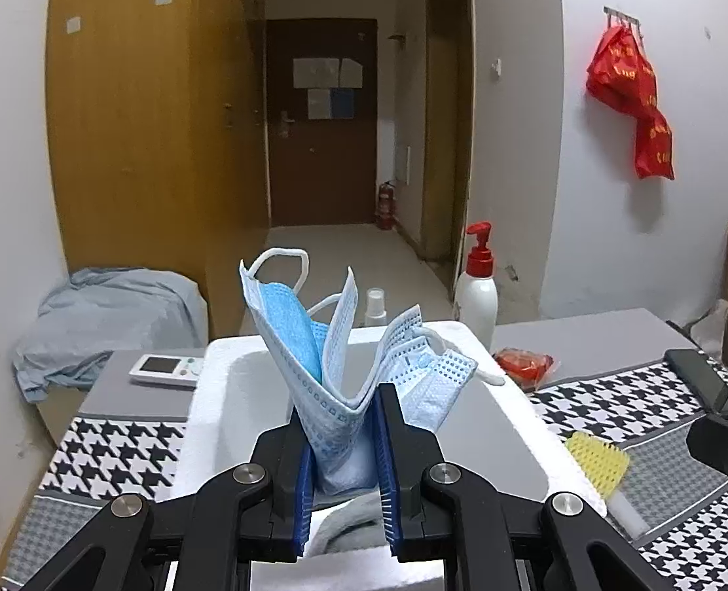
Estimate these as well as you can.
Depth reading at pixel [145, 127]? No need to be exact.
4ft
Which object has the greater depth, pixel [153, 236] or pixel [228, 8]?
Pixel [228, 8]
How far into the scene is pixel [181, 161], counting from the camera? No need to be exact.
4ft
Please report the distance between the lens and pixel [79, 133]. No need to be exact.
4ft
If I drew a straight line from pixel [79, 133] to pixel [550, 71], how long would it be? No need to be exact.
6ft
Estimate, in the real 3D scene, the distance from pixel [195, 155] to pixel [228, 8]. No need to be exact.
3ft
Pixel [153, 236] to pixel [181, 161], how far? No need to be exact.
1ft
